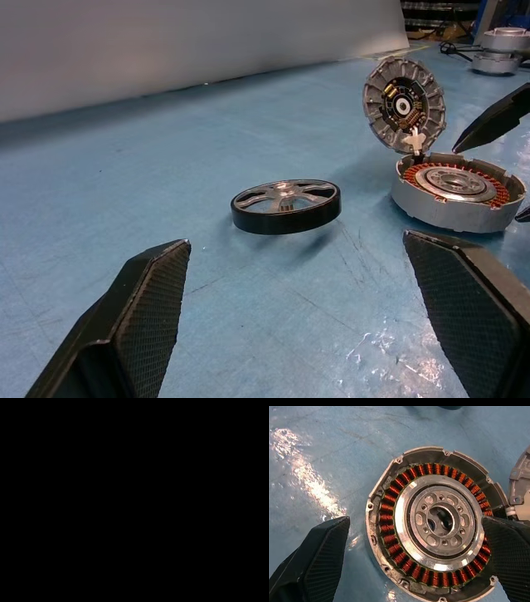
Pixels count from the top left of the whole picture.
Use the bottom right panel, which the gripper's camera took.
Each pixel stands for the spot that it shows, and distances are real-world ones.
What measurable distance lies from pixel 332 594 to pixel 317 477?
3.29 inches

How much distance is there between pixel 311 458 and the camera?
136 mm

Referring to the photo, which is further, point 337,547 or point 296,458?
point 296,458

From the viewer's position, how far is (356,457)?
0.480 ft

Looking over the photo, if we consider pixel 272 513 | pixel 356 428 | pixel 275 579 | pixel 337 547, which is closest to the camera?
pixel 275 579

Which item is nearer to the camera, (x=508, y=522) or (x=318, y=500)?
(x=508, y=522)

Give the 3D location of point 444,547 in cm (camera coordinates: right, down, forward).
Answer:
(2.7, 2.6, 11.8)

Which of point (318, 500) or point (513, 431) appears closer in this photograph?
point (318, 500)

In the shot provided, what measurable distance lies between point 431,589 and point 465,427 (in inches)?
5.89

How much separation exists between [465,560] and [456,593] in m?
0.019

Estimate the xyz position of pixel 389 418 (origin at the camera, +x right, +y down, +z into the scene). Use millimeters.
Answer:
(-9, -73, 165)

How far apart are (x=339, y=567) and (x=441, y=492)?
7.6 cm

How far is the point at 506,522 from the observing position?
0.085 m

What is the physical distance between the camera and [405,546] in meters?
0.112

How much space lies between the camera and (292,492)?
4.94 inches

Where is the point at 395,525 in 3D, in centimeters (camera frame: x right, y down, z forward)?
(-0.2, 1.2, 11.5)

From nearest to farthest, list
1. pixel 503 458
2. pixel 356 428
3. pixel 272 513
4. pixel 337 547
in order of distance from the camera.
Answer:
pixel 337 547 < pixel 272 513 < pixel 356 428 < pixel 503 458

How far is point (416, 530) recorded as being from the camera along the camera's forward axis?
0.115 meters

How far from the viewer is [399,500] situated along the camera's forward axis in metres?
0.119

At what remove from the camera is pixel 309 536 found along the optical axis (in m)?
0.074

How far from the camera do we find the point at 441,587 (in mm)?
113

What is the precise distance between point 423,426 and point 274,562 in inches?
5.98

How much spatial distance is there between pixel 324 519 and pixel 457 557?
0.281 ft
